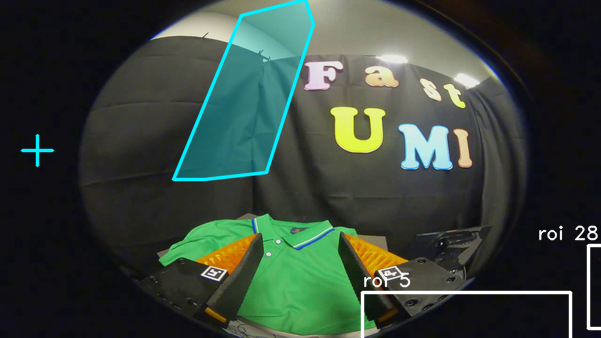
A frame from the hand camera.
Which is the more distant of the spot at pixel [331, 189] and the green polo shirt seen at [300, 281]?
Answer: The spot at pixel [331, 189].
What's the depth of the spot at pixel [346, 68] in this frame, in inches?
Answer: 31.6 in.
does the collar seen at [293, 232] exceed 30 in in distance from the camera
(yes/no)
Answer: No.
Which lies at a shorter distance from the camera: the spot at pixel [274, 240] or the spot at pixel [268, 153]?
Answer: The spot at pixel [274, 240].
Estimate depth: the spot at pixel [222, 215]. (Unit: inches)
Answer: 27.5 in.
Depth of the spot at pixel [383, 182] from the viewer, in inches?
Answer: 31.4 in.
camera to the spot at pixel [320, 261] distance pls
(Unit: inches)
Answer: 8.2 in.
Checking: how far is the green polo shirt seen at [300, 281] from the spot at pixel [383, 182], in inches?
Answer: 31.2 in.
